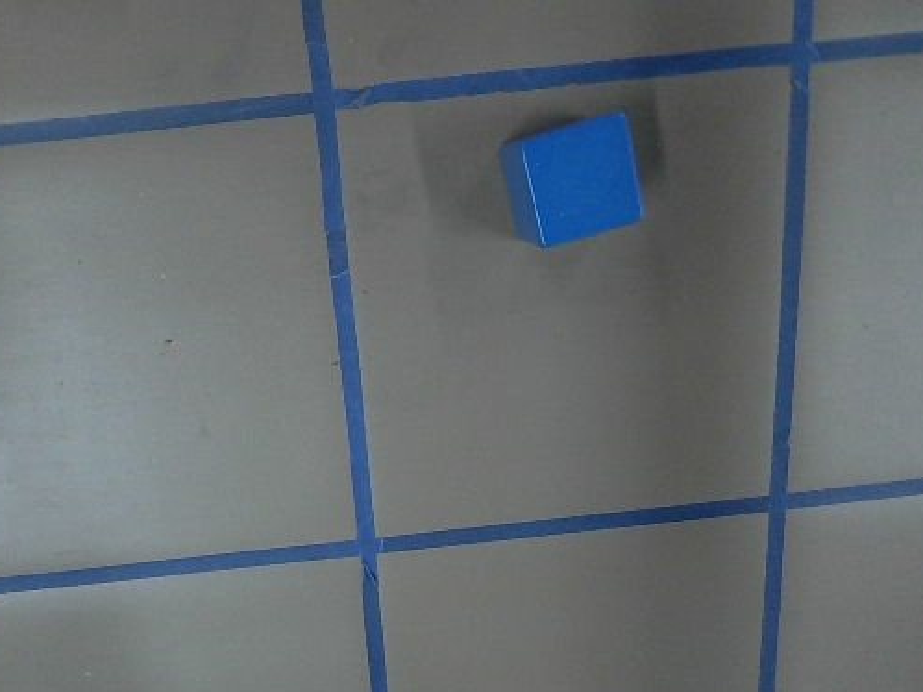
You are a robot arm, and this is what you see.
> Hey, how wide's the block near x=570, y=174? Round it.
roughly 6 cm
> Where along the depth axis is the block near x=570, y=174, counting from the camera? Round it.
roughly 39 cm
